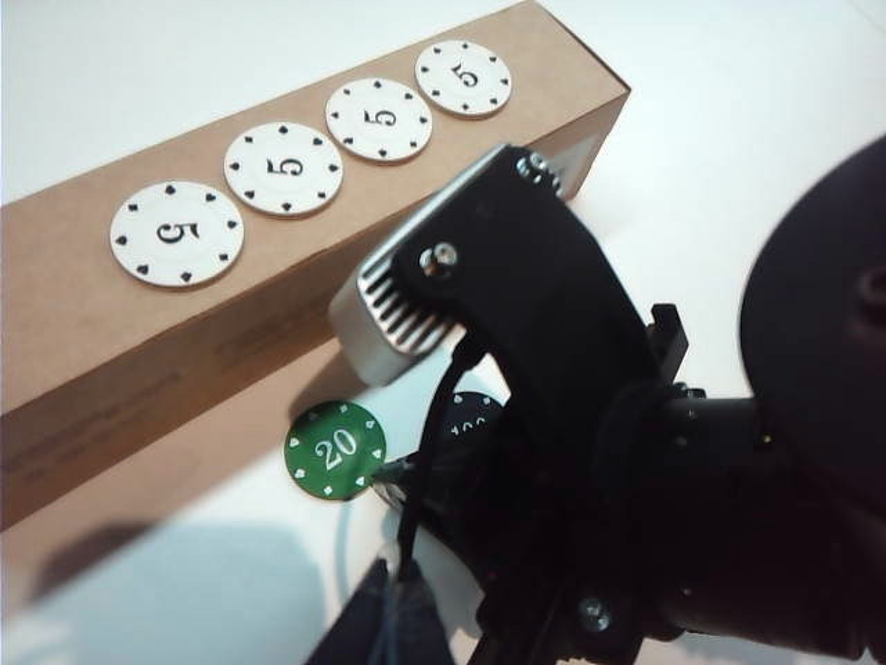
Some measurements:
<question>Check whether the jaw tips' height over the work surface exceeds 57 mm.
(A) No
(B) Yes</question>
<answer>(B) Yes</answer>
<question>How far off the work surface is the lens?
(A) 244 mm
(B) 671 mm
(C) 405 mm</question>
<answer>(A) 244 mm</answer>
